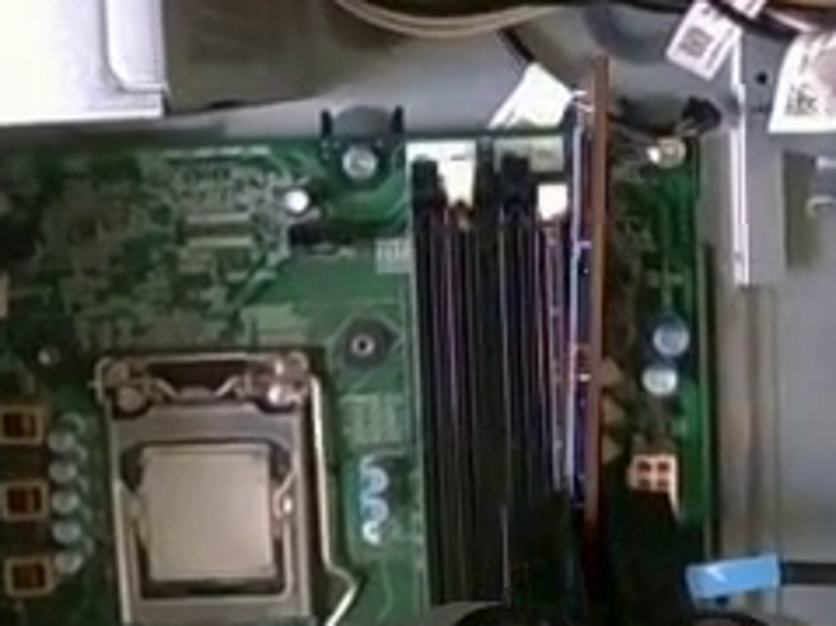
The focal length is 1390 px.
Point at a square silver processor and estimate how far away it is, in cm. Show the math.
Pixel: (211, 431)
Edges: (113, 493), (313, 493)
Apparent size = 313 − 113 = 200 px
True size ≈ 4.7 cm
Distance = focal length × true size / apparent size = 1390 × 4.7 / 200 = 32.7 cm
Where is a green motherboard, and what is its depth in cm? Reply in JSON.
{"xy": [85, 410], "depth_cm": 33.0}
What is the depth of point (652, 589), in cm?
13.6
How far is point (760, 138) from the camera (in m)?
0.331
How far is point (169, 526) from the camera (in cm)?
32.8
